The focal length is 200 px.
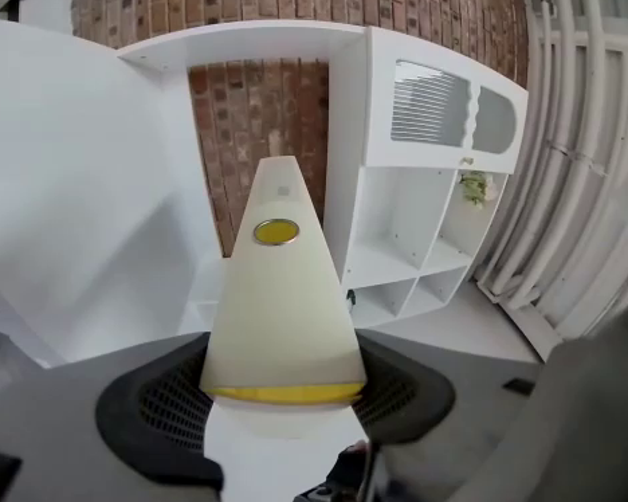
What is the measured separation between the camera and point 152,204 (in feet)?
1.328

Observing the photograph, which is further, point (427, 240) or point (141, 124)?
point (427, 240)

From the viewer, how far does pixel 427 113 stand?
411mm

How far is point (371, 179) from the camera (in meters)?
0.750

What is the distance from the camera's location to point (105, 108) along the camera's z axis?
19.1cm

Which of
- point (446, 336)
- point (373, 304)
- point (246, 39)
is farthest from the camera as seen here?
point (446, 336)

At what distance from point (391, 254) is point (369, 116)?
584mm

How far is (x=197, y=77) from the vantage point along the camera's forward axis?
448mm

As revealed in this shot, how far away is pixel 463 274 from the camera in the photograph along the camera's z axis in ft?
2.923

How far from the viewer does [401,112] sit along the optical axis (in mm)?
394

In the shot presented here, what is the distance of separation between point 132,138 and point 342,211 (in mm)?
585

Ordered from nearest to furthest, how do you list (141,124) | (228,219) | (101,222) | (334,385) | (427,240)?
(334,385)
(101,222)
(141,124)
(427,240)
(228,219)

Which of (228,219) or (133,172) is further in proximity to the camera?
(228,219)

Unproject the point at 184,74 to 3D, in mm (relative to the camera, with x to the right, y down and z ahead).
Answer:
(-356, -507, 379)

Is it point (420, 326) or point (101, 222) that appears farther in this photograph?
point (420, 326)

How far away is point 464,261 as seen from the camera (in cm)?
84.0

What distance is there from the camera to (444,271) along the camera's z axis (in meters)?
0.985

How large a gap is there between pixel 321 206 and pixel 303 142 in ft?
0.901

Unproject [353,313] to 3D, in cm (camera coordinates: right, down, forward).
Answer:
(19.0, 29.6, 96.6)

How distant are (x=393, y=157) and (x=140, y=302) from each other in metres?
0.672

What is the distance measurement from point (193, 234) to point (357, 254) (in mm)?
654

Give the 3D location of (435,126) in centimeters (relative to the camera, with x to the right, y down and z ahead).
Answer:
(32.0, -30.2, 43.4)

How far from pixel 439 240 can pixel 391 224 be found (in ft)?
0.897
